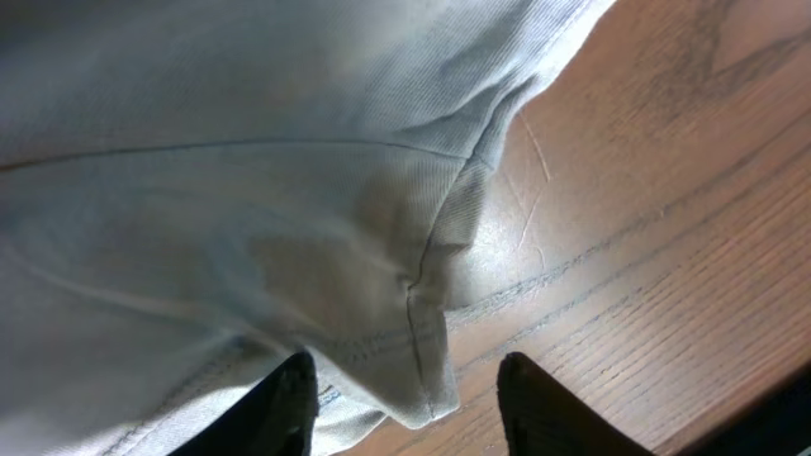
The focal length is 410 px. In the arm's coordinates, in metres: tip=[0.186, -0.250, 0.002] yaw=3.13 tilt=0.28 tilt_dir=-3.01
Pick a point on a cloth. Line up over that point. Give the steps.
Cloth: pixel (251, 141)
Spot straight below the gripper: (394, 347)
Error right in the image ≈ -0.027 m
Error up in the image ≈ 0.053 m
Image right, in the arm's axes = (cos(yaw), sin(yaw)) = (cos(3.13), sin(3.13)) = (-1.000, 0.012)
Image up, in the arm's axes = (-sin(yaw), cos(yaw)) = (-0.012, -1.000)
Move = error right × image right + error up × image up = -0.027 × (-1.000, 0.012) + 0.053 × (-0.012, -1.000) = (0.026, -0.053) m
Goal = tip + move = (0.186, -0.250) + (0.026, -0.053) = (0.212, -0.303) m
Length of the move = √(0.026² + (-0.053)²) = 0.059 m
Already lined up (within 0.02 m)? 0.059 ≥ 0.02, so no
